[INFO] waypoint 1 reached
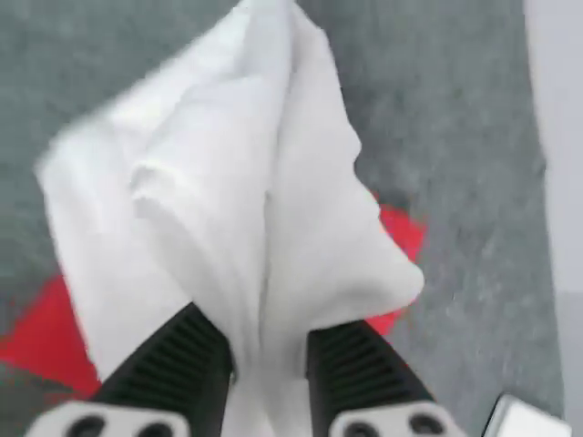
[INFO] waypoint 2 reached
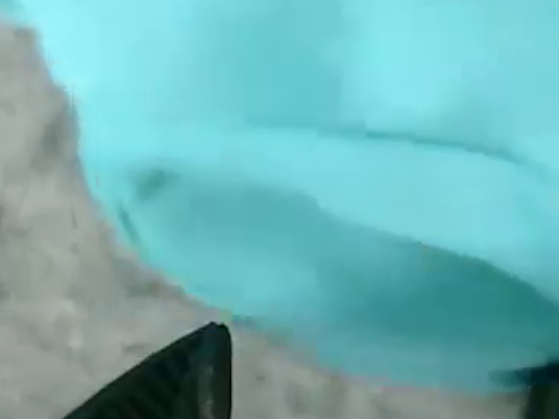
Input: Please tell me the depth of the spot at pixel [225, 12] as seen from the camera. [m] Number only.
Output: 0.097
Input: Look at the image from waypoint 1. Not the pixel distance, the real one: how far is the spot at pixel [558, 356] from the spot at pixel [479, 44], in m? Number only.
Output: 0.217
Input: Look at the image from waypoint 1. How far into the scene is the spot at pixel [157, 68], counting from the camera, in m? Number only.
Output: 0.200
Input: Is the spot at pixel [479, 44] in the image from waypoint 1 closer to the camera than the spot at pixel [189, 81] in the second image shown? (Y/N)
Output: N
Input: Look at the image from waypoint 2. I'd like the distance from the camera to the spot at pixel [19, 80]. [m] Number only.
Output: 0.111
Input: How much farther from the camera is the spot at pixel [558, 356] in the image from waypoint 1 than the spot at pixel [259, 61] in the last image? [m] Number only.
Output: 0.186
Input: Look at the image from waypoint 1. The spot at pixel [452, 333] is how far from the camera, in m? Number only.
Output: 0.256
